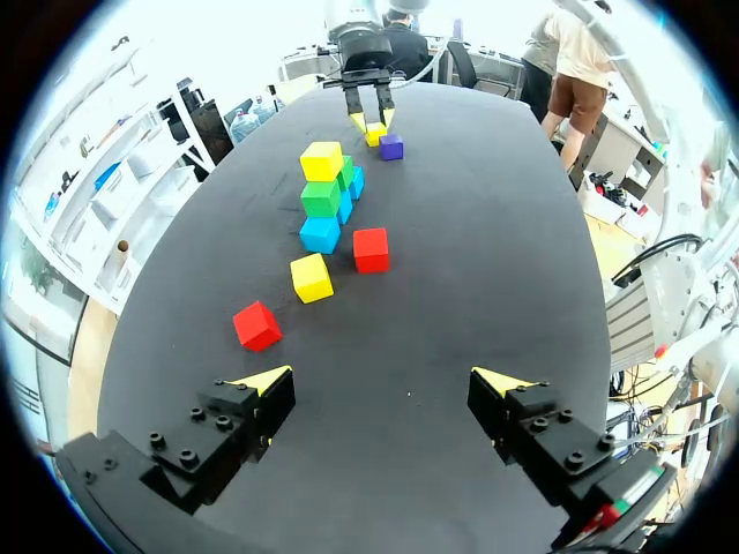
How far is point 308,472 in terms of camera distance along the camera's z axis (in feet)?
0.497

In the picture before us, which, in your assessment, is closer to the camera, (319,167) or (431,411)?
(431,411)

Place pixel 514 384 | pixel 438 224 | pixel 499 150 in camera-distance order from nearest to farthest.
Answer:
pixel 514 384 < pixel 438 224 < pixel 499 150

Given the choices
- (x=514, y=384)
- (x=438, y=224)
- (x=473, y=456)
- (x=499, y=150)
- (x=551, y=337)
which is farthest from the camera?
(x=499, y=150)

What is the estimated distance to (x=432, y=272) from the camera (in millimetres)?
235

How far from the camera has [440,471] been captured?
0.485 ft

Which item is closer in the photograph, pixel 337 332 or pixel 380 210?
pixel 337 332

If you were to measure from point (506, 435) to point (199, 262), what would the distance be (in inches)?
14.20

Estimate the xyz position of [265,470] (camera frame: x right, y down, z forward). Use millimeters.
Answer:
(-103, 168, 150)

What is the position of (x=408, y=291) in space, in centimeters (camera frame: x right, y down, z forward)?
(2.6, 0.8, 22.7)

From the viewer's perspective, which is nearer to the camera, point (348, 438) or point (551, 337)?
point (348, 438)

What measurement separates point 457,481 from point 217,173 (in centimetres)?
58.4

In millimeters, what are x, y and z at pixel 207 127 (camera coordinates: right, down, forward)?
(-1422, -1273, 1306)

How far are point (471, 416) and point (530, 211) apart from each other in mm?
262

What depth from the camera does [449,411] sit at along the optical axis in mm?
173

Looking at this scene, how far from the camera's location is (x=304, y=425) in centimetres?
17.3

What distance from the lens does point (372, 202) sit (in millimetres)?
287

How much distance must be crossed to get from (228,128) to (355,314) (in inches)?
87.38

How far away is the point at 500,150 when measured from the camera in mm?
346

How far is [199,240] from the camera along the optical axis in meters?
0.282

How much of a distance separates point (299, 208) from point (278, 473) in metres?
0.298

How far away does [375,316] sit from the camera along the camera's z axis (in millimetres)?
217

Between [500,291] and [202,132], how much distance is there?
7.403 feet
